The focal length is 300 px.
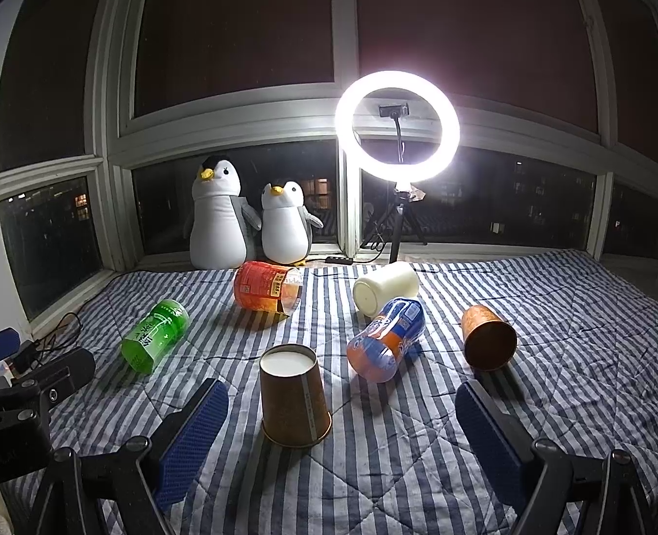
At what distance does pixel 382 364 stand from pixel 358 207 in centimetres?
51.8

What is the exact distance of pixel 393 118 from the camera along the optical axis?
606 mm

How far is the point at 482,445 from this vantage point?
0.253 ft

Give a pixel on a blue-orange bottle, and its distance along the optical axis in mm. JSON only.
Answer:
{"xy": [386, 340], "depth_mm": 326}

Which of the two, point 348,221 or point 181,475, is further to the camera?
point 348,221

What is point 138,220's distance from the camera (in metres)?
0.808

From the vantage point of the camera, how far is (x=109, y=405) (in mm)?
279

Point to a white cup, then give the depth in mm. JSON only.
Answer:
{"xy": [386, 285], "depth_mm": 454}

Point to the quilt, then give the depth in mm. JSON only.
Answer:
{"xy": [388, 487], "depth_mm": 203}

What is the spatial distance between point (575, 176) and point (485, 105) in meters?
0.409

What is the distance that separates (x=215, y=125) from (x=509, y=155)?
0.797 metres

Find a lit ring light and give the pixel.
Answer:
(398,126)

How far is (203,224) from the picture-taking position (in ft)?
2.216

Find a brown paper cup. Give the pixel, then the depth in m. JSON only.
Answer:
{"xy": [294, 397], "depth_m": 0.239}

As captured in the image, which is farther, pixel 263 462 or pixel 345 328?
pixel 345 328

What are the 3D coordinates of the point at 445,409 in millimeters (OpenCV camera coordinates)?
(126, 152, 282)

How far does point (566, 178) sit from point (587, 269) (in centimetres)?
35.2

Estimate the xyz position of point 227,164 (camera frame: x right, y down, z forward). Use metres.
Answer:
(-0.241, -0.248, 0.660)

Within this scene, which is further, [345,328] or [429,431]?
[345,328]

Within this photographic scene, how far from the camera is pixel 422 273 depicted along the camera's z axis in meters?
0.634

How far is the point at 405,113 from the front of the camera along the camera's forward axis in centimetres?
60.7

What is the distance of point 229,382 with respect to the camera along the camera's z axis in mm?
341
